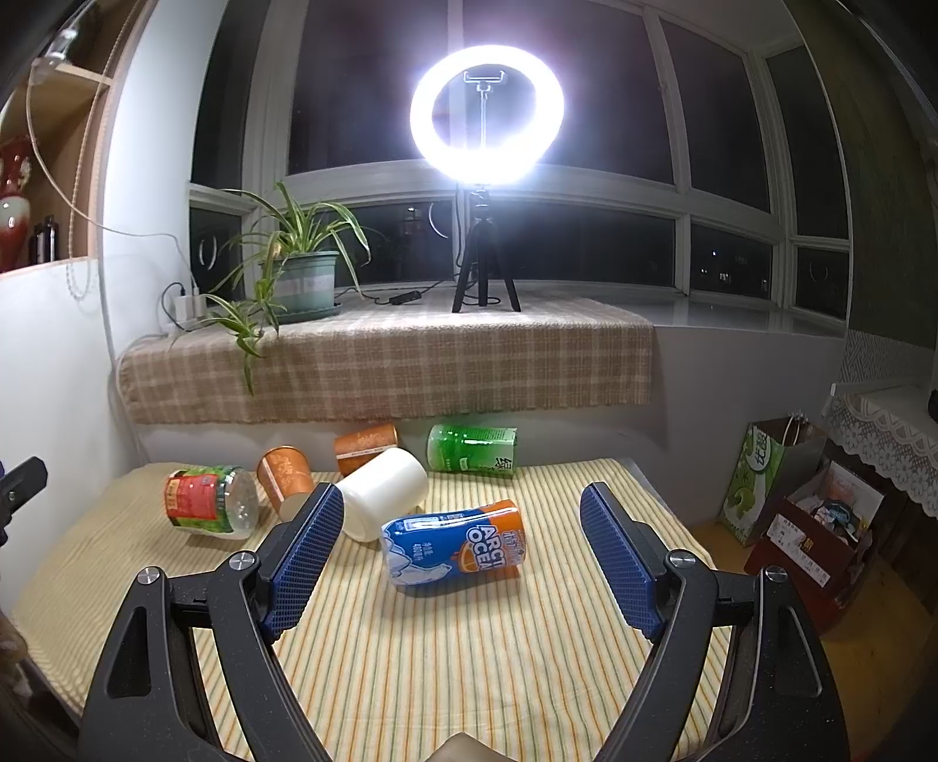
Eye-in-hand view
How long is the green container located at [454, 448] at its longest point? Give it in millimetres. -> About 110 millimeters.
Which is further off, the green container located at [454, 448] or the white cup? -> The green container.
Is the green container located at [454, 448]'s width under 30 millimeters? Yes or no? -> No.
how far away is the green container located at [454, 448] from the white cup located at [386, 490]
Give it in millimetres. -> About 130 millimeters.
